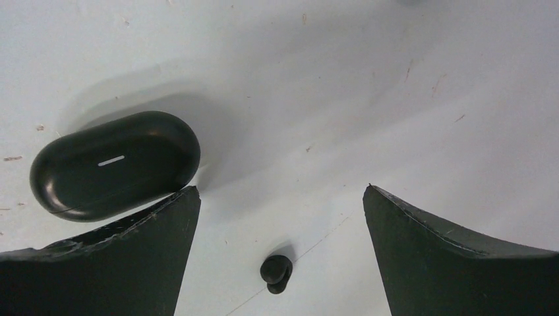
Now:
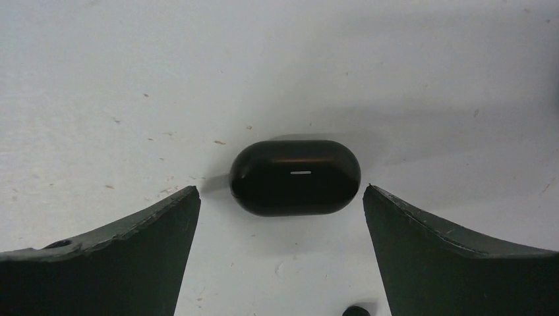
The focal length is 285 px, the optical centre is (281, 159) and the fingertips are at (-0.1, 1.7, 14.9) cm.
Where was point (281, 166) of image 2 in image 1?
[87, 161]
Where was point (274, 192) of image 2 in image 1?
[96, 190]
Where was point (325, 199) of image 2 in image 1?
[161, 176]
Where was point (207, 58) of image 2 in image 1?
out of view
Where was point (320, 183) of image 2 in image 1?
[143, 163]
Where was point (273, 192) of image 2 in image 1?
[95, 191]
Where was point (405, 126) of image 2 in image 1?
[231, 61]
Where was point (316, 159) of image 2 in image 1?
[125, 140]
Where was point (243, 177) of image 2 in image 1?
[50, 187]
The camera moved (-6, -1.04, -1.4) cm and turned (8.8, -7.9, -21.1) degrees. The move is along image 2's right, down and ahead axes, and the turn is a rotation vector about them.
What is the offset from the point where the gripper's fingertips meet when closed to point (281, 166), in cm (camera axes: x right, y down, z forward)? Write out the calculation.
Match in image 1: (87, 161)
Lens distortion: small
With the camera's turn undone = (87, 161) rotated by (-8.8, 7.9, 21.1) degrees = (143, 144)
Parallax in x = 143 - 281 = -138 px
Pixels from centre = 143 - 281 = -138 px
Depth = (focal length · move right - pixels from centre · move ahead) / parallax = (285 · (-6) - (-138) · (-1.4)) / (-138) = (-1710 - 193.2) / (-138) = -1903.2 / (-138) = 13.8 cm
Right of the camera = (x - centre x) · depth / focal length = (281 - 281) · 13.8 / 285 = 0.0 cm
Down from the camera = (y - centre y) · depth / focal length = (166 - 159) · 13.8 / 285 = 0.3 cm
Offset = (right, down, depth) - fingertips = (0.0, 0.3, 13.8) - (-0.1, 1.7, 14.9) = (0.1, -1.4, -1.1) cm
Would the fingertips close on that exact spot? maybe
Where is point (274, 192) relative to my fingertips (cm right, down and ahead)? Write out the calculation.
Match in image 1: (96, 190)
Lens distortion: small
With the camera's turn undone = (96, 190) rotated by (-8.8, 7.9, 21.1) degrees = (139, 172)
Parallax in x = 139 - 274 = -135 px
Pixels from centre = 139 - 281 = -142 px
Depth = (focal length · move right - pixels from centre · move ahead) / parallax = (285 · (-6) - (-142) · (-1.4)) / (-135) = (-1710 - 198.8) / (-135) = -1908.8 / (-135) = 14.1 cm
Right of the camera = (x - centre x) · depth / focal length = (274 - 281) · 14.1 / 285 = -0.3 cm
Down from the camera = (y - centre y) · depth / focal length = (192 - 159) · 14.1 / 285 = 1.6 cm
Offset = (right, down, depth) - fingertips = (-0.3, 1.6, 14.1) - (-0.1, 1.7, 14.9) = (-0.2, -0.1, -0.8) cm
Would the fingertips close on that exact spot? yes
